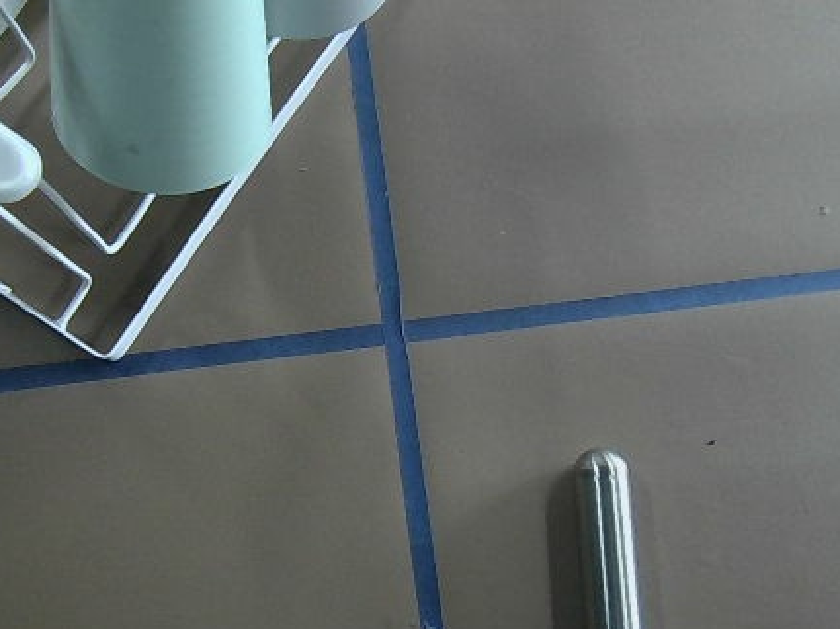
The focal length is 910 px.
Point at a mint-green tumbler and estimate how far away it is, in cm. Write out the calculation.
Pixel: (161, 110)
Edge pixels: (50, 51), (263, 47)
Apparent size = √((263 − 50)² + (51 − 47)²) = 213 px
Actual size ≈ 6.5 cm
Distance from the camera = focal length × actual size / apparent size = 910 × 6.5 / 213 = 27.8 cm
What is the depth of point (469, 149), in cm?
41.4
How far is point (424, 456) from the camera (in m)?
0.401
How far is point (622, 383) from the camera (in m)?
0.409
